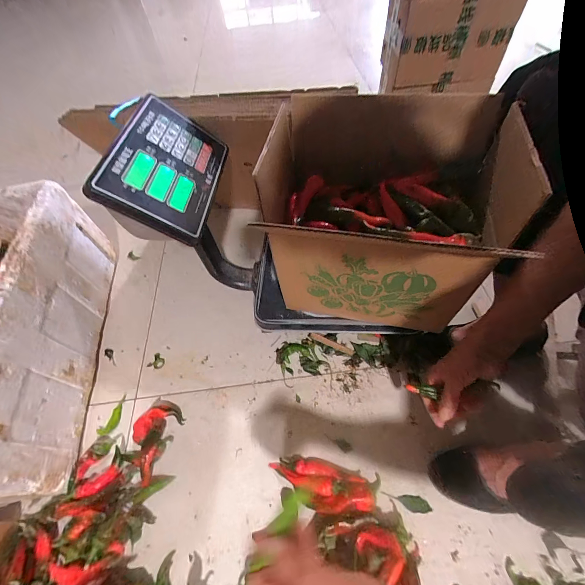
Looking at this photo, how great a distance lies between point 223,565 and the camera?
43.6 centimetres

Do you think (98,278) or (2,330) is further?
(98,278)

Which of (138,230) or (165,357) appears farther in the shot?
(165,357)

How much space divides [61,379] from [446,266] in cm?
66.0

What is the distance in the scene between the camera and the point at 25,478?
1.371 ft

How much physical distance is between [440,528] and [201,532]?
37.5 cm

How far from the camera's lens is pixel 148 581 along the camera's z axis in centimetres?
42.2

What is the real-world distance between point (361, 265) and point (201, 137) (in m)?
0.339

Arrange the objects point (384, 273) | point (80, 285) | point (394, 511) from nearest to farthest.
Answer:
point (384, 273)
point (394, 511)
point (80, 285)

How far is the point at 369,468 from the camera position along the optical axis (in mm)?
489

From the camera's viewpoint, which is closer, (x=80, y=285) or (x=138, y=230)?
(x=138, y=230)

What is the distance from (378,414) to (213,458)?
1.019ft

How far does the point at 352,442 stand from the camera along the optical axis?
51.2 centimetres

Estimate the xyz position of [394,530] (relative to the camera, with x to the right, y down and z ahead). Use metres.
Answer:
(0.152, 0.354, 0.426)

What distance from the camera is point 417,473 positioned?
18.96 inches

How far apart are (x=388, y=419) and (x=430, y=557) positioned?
0.630 feet

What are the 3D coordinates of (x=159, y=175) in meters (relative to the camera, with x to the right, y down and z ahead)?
(-0.188, -0.166, 0.407)

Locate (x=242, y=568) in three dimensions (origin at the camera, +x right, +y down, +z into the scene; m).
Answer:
(-0.075, 0.414, 0.430)

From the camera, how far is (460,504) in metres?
0.453

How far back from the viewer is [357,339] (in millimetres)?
611

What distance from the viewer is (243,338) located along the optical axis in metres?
0.636

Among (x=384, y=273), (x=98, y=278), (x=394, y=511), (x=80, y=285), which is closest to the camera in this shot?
(x=384, y=273)

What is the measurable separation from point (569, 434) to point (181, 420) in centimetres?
67.8
